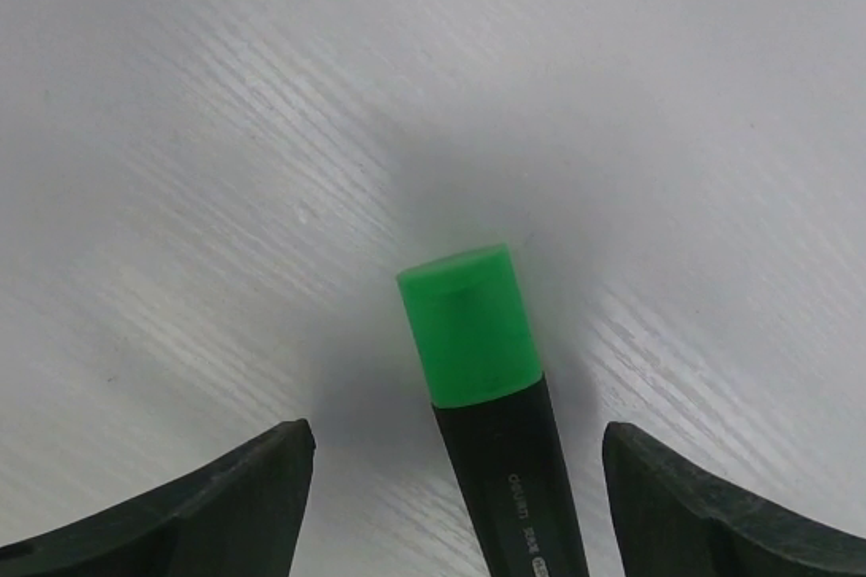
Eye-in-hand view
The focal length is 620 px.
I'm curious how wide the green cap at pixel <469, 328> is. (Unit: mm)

26 mm

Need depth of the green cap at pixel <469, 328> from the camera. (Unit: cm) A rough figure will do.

14 cm

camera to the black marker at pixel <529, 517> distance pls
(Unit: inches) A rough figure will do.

6 in

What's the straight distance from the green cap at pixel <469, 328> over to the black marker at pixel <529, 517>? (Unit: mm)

50 mm

